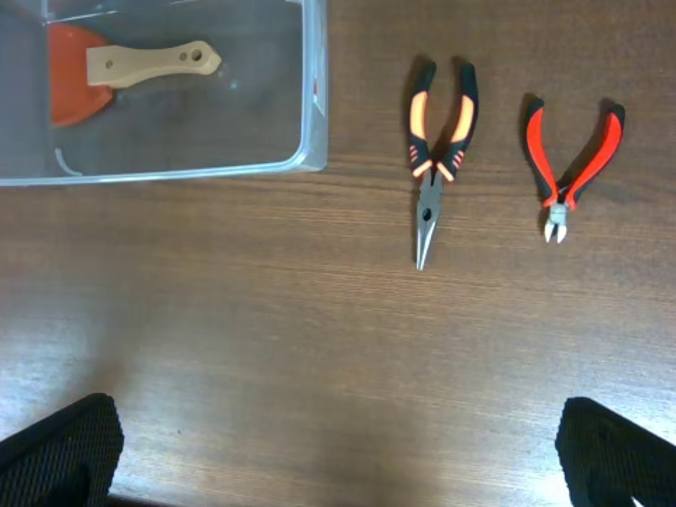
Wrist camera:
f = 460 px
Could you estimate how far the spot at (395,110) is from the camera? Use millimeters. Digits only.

386

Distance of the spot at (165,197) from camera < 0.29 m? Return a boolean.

False

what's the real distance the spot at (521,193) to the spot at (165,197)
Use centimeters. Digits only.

32.1

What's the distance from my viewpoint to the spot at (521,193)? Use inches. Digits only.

14.4

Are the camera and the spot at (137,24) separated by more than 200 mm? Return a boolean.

True

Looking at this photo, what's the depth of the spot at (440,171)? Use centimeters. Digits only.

36.7

